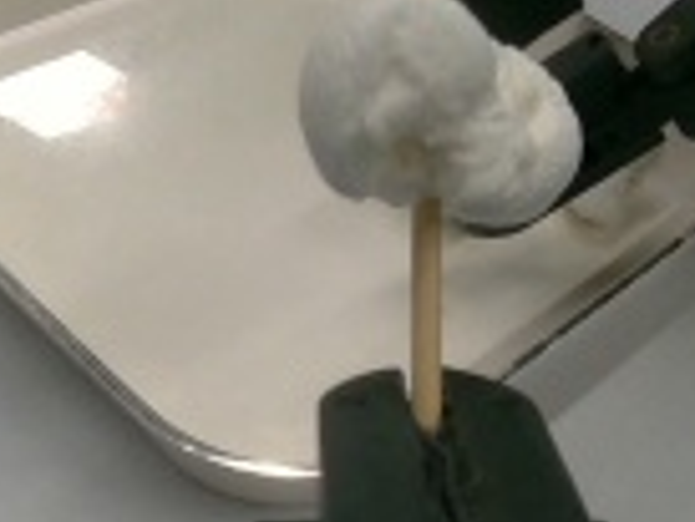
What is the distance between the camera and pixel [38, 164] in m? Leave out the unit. 0.221
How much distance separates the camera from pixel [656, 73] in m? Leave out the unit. 0.181
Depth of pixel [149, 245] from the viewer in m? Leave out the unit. 0.209
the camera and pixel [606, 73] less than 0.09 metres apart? No.
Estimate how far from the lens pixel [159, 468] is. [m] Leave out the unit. 0.174
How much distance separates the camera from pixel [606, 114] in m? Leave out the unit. 0.191
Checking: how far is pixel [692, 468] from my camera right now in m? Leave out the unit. 0.193
